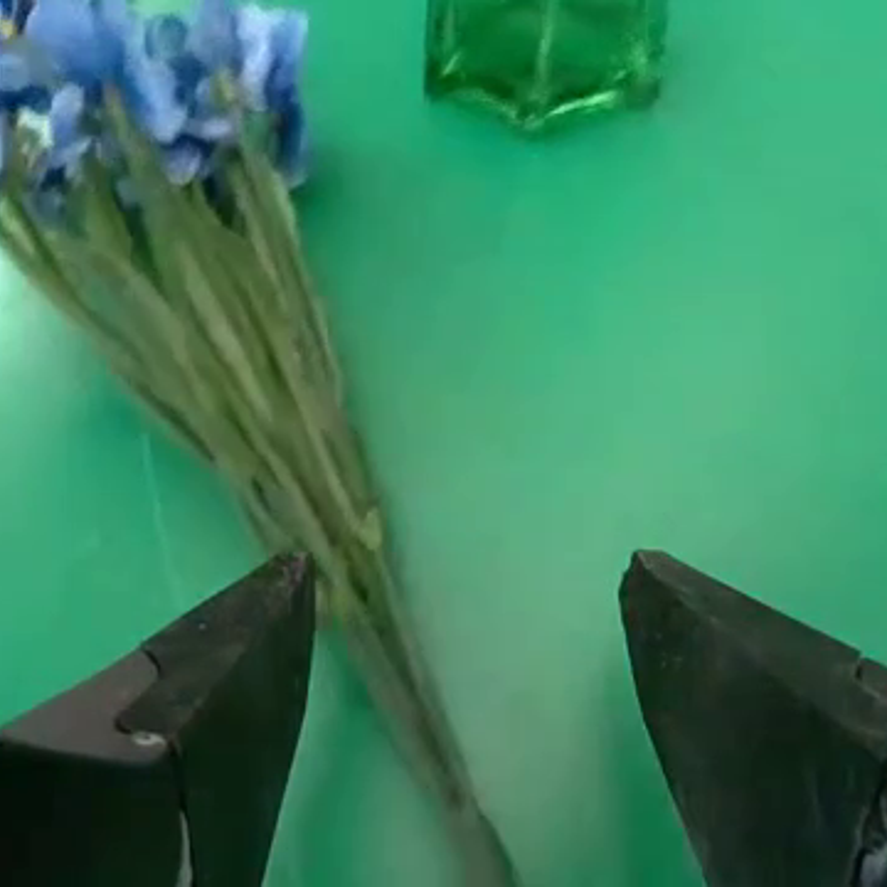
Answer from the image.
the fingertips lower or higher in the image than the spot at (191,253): lower
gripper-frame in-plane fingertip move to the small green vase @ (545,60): right 1 inch, up 3 inches
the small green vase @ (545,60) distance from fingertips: 5 inches
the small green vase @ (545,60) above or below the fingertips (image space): above
